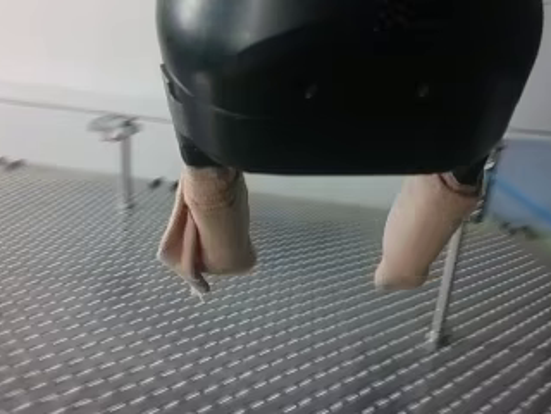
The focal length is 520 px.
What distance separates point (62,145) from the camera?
Approx. 1.25 metres

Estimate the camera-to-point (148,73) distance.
Approx. 1.43 metres

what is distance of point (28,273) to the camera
Approx. 0.47 metres

